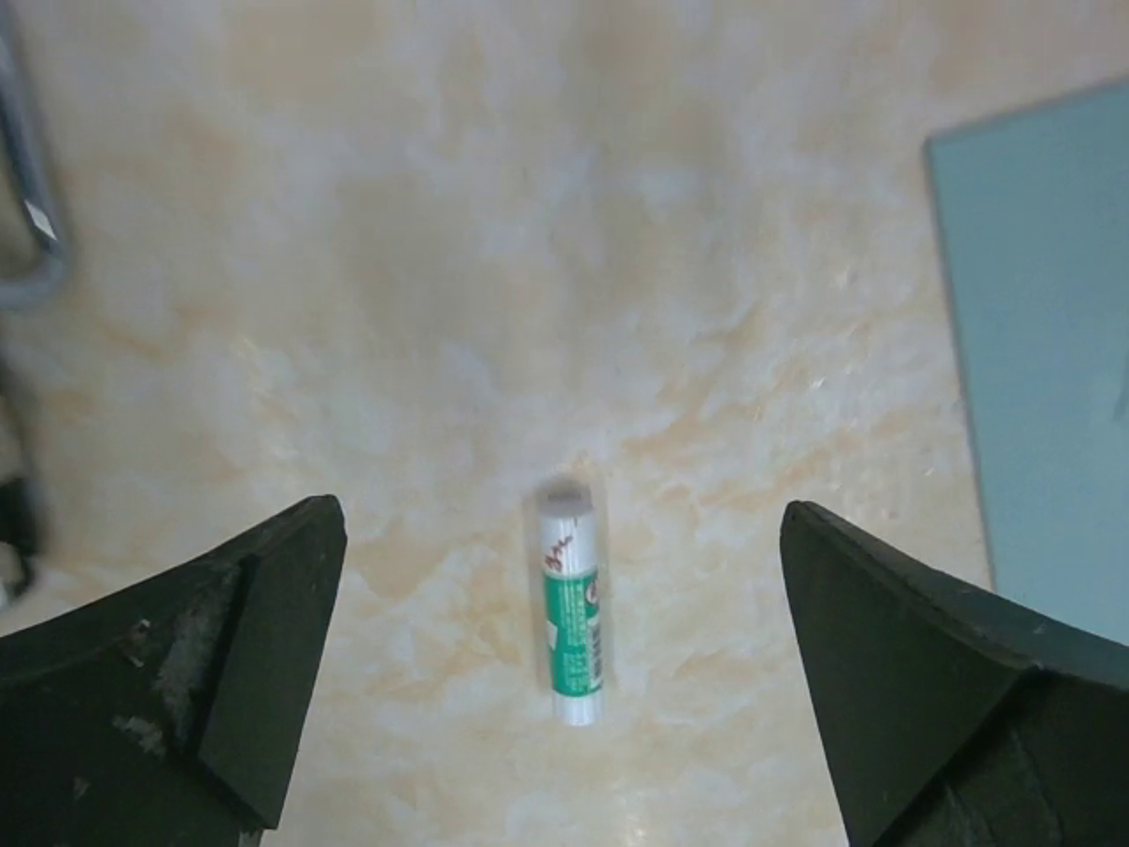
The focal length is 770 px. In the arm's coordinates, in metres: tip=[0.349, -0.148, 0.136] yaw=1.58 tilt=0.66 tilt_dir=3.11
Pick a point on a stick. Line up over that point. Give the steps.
Stick: at (572, 606)
Spot straight below the gripper: (544, 408)
Offset right in the image: about 0.009 m
Offset up in the image: about -0.067 m
Image right, in the arm's axes = (cos(yaw), sin(yaw)) = (cos(1.58), sin(1.58)) = (-0.009, 1.000)
Image up, in the arm's axes = (-sin(yaw), cos(yaw)) = (-1.000, -0.009)
Move = offset right * image right + offset up * image up = 0.009 * (-0.009, 1.000) + (-0.067) * (-1.000, -0.009) = (0.067, 0.010) m
New position = tip + move = (0.349, -0.148) + (0.067, 0.010) = (0.416, -0.138) m
Length of the move = sqrt(0.067^2 + 0.010^2) = 0.068 m
Lined up already (within 0.02 m)? 0.068 >= 0.02, so no
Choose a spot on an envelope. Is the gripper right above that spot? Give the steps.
Envelope: at (1119, 353)
Spot straight below the gripper: (544, 408)
Offset right in the image: about 0.203 m
Offset up in the image: about 0.021 m
Image right, in the arm's axes = (cos(yaw), sin(yaw)) = (cos(1.58), sin(1.58)) = (-0.009, 1.000)
Image up, in the arm's axes = (-sin(yaw), cos(yaw)) = (-1.000, -0.009)
Move = offset right * image right + offset up * image up = 0.203 * (-0.009, 1.000) + 0.021 * (-1.000, -0.009) = (-0.023, 0.203) m
New position = tip + move = (0.349, -0.148) + (-0.023, 0.203) = (0.326, 0.055) m
Length of the move = sqrt((-0.023)^2 + 0.203^2) = 0.204 m
Lined up (within 0.02 m)? 0.204 >= 0.02, so no
